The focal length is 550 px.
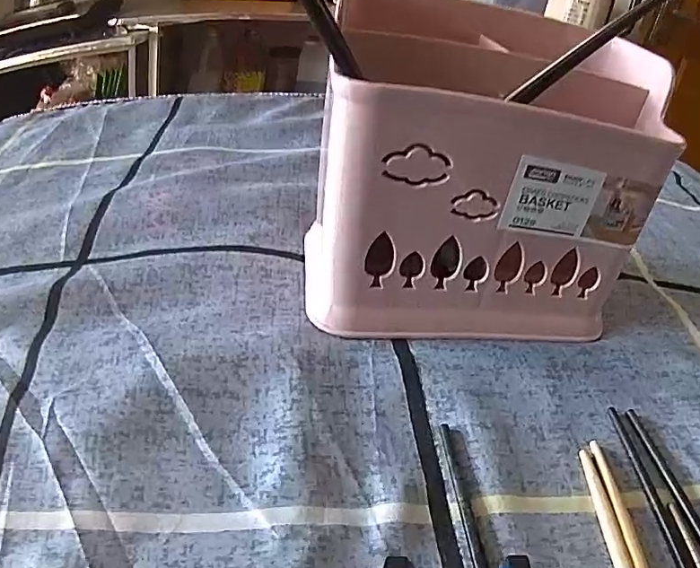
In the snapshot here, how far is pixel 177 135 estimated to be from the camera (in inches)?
16.98

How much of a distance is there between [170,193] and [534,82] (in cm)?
22.7

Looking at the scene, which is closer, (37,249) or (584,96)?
(584,96)

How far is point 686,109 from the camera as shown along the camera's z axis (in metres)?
1.305

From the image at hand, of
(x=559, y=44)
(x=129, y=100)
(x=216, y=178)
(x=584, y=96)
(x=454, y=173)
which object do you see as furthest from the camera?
(x=129, y=100)

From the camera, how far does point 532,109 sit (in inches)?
7.42

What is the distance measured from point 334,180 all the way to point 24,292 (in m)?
0.169

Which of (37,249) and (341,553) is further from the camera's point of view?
(37,249)

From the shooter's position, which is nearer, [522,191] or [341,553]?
[341,553]

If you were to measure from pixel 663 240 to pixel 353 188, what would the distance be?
10.68 inches

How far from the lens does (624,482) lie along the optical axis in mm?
181

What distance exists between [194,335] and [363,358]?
0.073m

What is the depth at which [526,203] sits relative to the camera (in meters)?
0.214

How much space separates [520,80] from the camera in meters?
0.228

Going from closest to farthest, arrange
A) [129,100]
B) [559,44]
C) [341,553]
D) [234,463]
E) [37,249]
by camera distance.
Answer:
[341,553] → [234,463] → [559,44] → [37,249] → [129,100]

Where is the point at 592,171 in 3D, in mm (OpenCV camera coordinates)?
(94, -50, 206)

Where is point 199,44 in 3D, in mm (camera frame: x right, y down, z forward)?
(-426, -668, 1373)

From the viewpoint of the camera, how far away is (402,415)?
20.1cm

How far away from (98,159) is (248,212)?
0.170 meters

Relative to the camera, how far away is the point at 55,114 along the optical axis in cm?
50.1

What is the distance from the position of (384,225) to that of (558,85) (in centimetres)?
10.4

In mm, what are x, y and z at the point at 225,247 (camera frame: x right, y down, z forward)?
(-65, -21, 286)

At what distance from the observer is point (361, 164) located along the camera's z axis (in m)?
0.203
